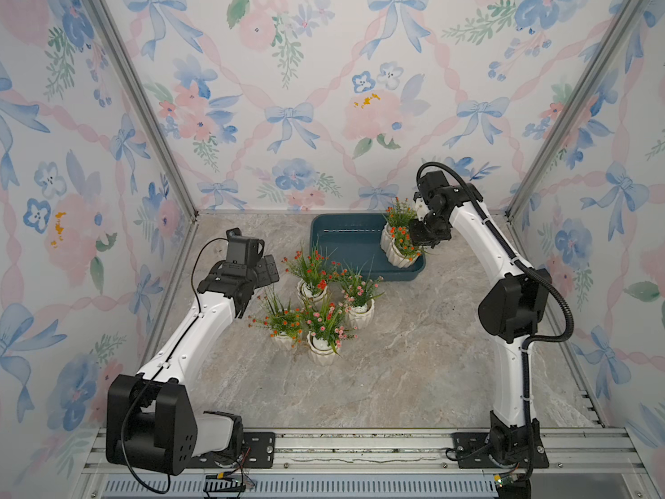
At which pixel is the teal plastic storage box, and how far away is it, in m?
(352, 241), 1.153 m
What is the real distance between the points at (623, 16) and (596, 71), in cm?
11.8
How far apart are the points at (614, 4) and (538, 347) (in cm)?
84.8
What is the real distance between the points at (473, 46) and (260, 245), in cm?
72.6
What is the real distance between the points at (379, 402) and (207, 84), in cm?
94.9
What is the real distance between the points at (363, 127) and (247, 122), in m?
0.35
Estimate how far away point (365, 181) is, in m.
1.17
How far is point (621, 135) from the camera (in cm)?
80.6
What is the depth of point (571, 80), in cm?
90.1
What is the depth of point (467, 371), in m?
0.88
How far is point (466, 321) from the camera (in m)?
0.97
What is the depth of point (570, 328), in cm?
49.7
